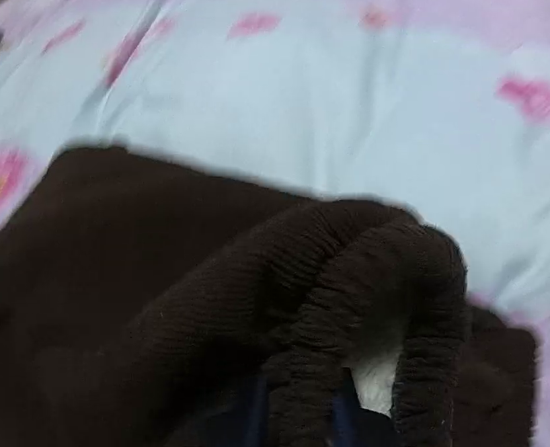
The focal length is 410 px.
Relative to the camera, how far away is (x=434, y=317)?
0.12m

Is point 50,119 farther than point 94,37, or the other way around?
point 94,37

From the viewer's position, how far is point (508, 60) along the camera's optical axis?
30.6 centimetres

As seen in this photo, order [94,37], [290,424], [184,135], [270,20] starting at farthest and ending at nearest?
[94,37], [270,20], [184,135], [290,424]

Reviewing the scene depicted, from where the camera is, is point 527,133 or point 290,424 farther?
point 527,133

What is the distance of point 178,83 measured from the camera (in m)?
0.33

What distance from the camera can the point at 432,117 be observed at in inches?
10.68

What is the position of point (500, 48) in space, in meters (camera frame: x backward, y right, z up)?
(-0.317, 0.208, 0.173)

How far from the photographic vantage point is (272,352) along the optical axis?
0.359ft

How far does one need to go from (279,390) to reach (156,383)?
3.5cm

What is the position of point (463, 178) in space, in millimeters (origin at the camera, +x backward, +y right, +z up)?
(-235, 117, 30)

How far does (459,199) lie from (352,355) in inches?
6.28

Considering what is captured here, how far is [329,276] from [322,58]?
250mm

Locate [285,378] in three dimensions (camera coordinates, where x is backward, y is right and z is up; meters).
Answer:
(-0.104, 0.003, -0.042)

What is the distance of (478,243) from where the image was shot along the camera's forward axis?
0.21 meters

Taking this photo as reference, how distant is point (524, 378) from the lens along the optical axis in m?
0.14

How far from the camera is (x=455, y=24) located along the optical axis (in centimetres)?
34.9

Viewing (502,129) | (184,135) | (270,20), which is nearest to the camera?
(502,129)

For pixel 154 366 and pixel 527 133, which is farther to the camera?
pixel 527 133

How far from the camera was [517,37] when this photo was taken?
323 millimetres

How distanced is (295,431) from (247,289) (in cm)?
4.1

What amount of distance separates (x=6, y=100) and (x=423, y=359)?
0.52 m

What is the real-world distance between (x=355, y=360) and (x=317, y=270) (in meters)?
0.03
